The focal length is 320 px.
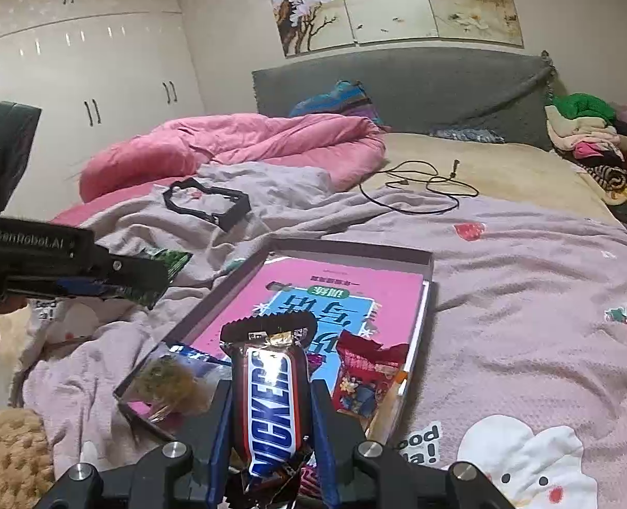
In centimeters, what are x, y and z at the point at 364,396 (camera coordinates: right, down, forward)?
(2.7, 6.9, 14.5)

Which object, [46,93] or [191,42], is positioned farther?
[191,42]

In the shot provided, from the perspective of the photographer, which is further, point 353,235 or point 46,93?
point 46,93

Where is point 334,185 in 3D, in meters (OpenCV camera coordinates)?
(0.053, -0.168, 0.762)

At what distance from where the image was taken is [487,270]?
1.199ft

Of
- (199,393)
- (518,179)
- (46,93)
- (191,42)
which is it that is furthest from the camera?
(191,42)

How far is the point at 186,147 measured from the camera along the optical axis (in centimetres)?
82.0

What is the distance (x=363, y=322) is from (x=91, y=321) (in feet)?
1.195

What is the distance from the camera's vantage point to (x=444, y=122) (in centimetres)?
178.4

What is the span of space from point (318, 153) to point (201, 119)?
17.73 inches

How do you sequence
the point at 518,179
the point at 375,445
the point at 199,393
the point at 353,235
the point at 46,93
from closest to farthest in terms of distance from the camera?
1. the point at 375,445
2. the point at 199,393
3. the point at 353,235
4. the point at 518,179
5. the point at 46,93

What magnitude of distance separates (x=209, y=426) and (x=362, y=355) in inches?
3.61

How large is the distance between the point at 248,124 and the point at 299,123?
174 mm

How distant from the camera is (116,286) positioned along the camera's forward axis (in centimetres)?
16.6

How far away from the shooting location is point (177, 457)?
2.45 inches

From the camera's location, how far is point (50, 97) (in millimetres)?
1449

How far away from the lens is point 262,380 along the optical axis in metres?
0.101

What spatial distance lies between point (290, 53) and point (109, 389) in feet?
8.771

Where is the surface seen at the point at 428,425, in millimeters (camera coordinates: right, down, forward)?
(89, 121, 198)

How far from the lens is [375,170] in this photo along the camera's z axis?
97.9 centimetres

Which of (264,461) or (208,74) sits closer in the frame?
(264,461)

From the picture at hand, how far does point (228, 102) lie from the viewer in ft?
8.726

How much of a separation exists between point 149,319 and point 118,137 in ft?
7.719
